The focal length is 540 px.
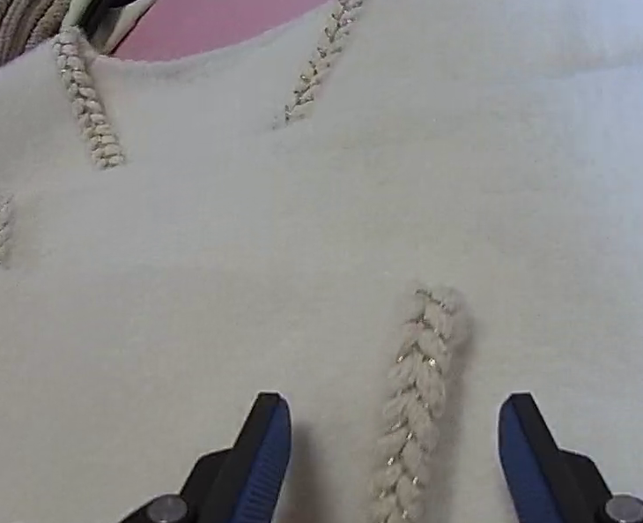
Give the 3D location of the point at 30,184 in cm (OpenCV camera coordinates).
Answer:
(-16.4, -4.2, 26.7)

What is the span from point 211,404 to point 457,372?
7.6cm

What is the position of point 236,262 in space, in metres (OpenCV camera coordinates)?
(-0.031, 0.000, 0.193)

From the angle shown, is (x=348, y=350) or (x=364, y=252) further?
(x=364, y=252)

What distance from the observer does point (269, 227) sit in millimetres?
198

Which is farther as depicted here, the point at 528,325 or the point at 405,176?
the point at 405,176

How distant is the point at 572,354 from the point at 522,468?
0.165ft

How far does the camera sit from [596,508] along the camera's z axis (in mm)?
75

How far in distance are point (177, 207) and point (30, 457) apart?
0.117 metres

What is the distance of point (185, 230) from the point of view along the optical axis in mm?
210

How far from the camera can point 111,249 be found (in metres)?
0.216

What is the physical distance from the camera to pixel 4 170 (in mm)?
271

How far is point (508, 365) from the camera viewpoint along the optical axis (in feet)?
0.471

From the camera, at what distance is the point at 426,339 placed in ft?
0.481

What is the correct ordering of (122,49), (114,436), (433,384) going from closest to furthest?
(433,384) → (114,436) → (122,49)

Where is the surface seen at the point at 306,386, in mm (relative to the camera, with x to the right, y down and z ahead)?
(-5, 36, 155)

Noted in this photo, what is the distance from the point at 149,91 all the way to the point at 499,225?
0.688 feet

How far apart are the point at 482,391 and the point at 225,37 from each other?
10.50 inches

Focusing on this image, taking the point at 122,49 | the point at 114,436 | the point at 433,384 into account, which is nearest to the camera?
the point at 433,384

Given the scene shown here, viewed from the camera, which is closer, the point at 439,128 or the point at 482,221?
the point at 482,221

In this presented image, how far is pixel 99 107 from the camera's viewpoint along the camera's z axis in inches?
11.07

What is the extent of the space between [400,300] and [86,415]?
11.7cm

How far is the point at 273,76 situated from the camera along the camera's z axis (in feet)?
0.820
